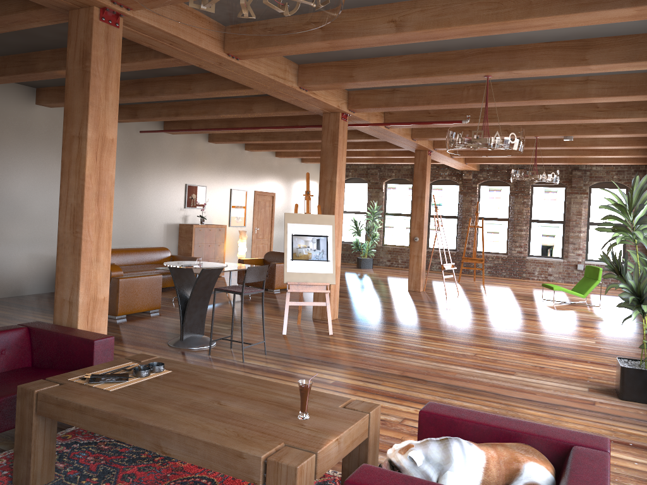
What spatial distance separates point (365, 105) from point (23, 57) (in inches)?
177

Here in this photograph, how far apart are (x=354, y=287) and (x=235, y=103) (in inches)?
203

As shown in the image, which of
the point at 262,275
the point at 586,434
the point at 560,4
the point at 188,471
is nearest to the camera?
the point at 586,434

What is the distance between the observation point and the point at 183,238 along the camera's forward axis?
12.2 m

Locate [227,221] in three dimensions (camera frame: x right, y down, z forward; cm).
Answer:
(-238, 12, 1385)

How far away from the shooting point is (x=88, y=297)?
14.4ft

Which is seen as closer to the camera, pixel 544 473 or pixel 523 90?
pixel 544 473

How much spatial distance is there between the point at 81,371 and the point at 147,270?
7.00m

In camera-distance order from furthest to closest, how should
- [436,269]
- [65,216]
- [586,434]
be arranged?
[436,269] > [65,216] > [586,434]

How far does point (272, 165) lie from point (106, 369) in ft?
40.6

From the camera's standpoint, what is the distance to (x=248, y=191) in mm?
14605

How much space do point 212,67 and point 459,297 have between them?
7.68 metres

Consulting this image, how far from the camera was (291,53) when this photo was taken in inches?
216

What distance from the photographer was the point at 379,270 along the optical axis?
16684 millimetres

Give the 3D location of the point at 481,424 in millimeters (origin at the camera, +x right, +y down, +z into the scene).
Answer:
(753, 994, 2673)

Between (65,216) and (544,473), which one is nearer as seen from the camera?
(544,473)

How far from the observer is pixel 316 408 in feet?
9.48

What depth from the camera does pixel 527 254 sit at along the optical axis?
15870 mm

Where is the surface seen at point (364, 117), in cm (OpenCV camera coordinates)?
(65, -155, 876)

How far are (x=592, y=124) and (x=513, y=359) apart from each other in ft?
15.9

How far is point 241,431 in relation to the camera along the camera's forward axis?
254cm

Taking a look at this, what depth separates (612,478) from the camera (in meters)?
3.50

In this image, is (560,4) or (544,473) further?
(560,4)
